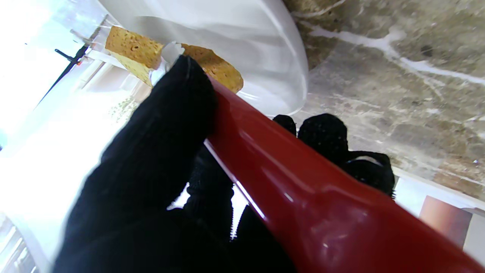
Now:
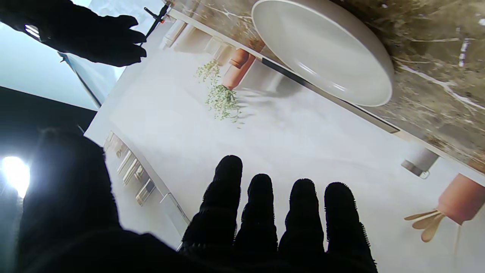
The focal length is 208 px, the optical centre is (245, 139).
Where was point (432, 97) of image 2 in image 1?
[371, 81]
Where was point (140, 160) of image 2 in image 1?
[22, 238]
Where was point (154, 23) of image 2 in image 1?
[68, 65]
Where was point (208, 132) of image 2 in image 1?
hidden
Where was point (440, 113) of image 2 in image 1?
[386, 109]
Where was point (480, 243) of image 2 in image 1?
out of view
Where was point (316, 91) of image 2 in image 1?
hidden
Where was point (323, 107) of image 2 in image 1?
hidden
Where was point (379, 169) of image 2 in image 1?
hidden
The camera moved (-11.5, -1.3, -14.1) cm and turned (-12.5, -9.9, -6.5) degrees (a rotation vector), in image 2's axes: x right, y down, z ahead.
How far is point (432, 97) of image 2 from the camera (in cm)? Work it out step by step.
Same point in image 1: (371, 81)
Lens distortion: small
Without the rotation = (371, 81) rotated by (12.5, 9.9, 6.5) degrees = (453, 36)
Disparity in y = 36 - 97 = -61 px
Pixels from centre = 36 - 139 = -103 px
Depth = (focal length * move down - pixels from centre * move ahead) / disparity = (208 * (-1.3) - (-103) * (-14.1)) / (-61) = (-270.4 - 1452.3) / (-61) = -1722.7 / (-61) = 28.2 cm
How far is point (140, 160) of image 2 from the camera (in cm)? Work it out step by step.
Same point in image 1: (22, 238)
Lens distortion: too large to triangulate
Estimated depth: about 90.2 cm
